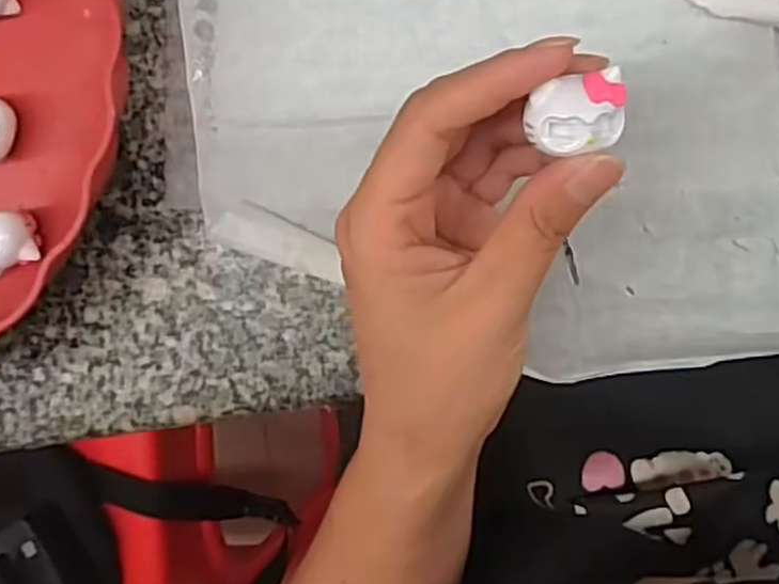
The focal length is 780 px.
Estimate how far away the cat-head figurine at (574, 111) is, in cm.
19.7
